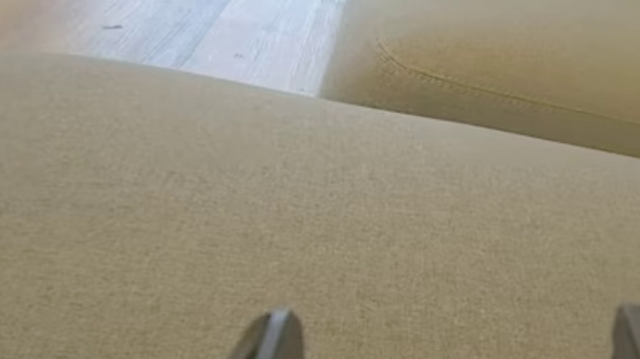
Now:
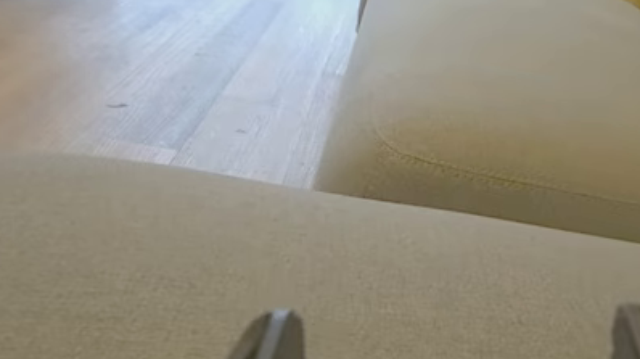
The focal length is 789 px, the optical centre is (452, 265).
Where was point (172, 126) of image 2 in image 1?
[169, 48]
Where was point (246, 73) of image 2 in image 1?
out of view
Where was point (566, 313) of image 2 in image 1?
[580, 218]
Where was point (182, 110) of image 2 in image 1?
[179, 32]
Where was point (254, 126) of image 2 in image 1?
[253, 50]
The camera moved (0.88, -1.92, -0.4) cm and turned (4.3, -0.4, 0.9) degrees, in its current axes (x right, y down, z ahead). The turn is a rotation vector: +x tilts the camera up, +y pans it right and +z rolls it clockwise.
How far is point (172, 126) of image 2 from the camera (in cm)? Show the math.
In image 1: (169, 48)
Lens distortion: small
With the camera's turn undone = (169, 48) rotated by (-4.3, 0.4, -0.9) degrees = (177, 115)
Parallax in y = 115 - 126 = -11 px
Pixels from centre = 115 - 265 = -150 px
Depth = (focal length * move down - pixels from centre * move ahead) / parallax = (789 * (-1.92) - (-150) * (-0.4)) / (-11) = (-1514.88 - 60) / (-11) = -1574.88 / (-11) = 143.2 cm
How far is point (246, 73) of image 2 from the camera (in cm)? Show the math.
In image 1: out of view, so can't triangulate
Depth ≈ 178.1 cm
